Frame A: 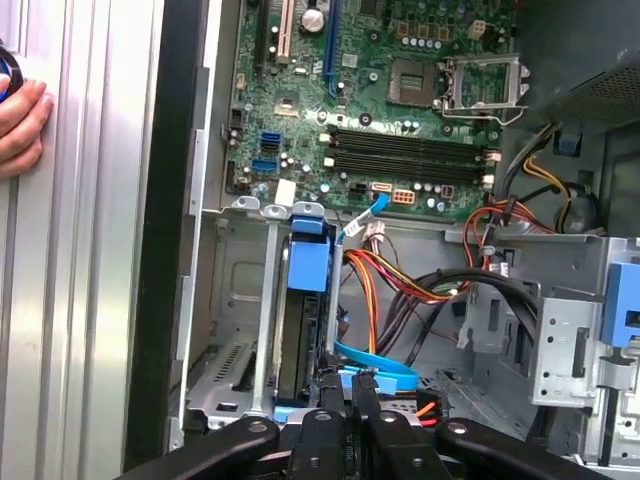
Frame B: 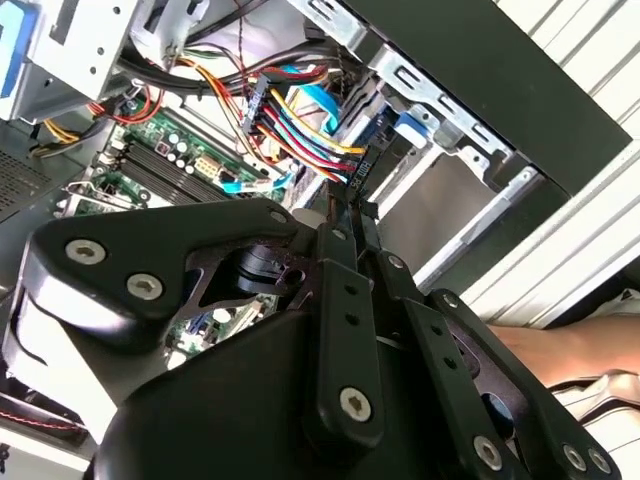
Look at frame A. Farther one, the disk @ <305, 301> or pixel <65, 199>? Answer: I'd go with pixel <65, 199>.
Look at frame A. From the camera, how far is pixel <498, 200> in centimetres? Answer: About 35.9 centimetres.
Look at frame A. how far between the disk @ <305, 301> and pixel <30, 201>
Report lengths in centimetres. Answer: Best guess: 31.1 centimetres.
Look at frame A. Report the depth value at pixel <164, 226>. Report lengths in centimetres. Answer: I'd say 20.2 centimetres.
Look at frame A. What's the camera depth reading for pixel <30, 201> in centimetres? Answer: The depth is 37.0 centimetres.
